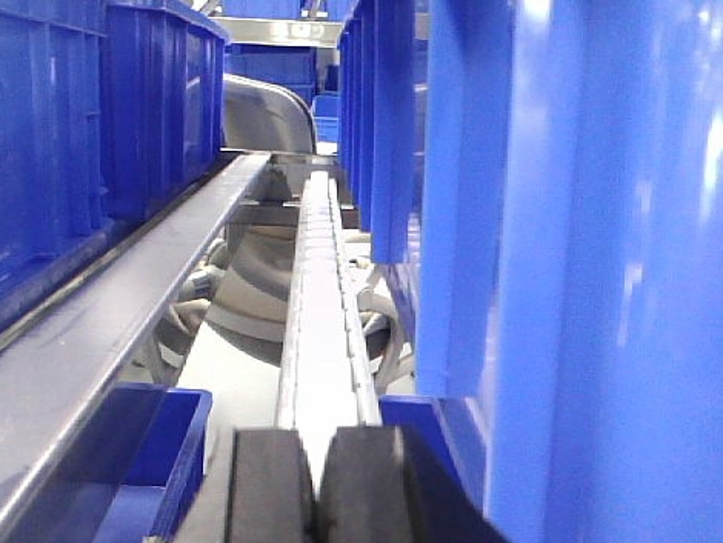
Locate a large blue bin wall with one point.
=> [620, 234]
